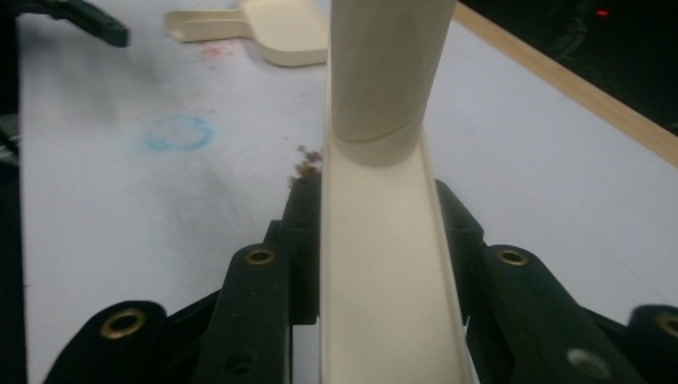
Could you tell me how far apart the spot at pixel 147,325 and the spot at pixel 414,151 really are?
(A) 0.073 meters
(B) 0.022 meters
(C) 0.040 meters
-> (A) 0.073 meters
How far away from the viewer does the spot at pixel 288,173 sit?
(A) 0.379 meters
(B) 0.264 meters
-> (B) 0.264 meters
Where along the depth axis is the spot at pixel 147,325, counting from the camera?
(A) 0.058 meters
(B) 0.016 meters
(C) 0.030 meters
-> (A) 0.058 meters
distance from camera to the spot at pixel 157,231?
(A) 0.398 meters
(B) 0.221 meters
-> (B) 0.221 meters
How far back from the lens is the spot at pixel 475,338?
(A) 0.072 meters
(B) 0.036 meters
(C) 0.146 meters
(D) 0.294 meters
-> (A) 0.072 meters
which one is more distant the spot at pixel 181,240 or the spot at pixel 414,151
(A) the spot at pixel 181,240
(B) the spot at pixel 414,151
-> (A) the spot at pixel 181,240
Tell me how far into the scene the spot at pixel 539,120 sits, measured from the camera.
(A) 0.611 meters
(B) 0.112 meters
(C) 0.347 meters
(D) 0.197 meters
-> (C) 0.347 meters
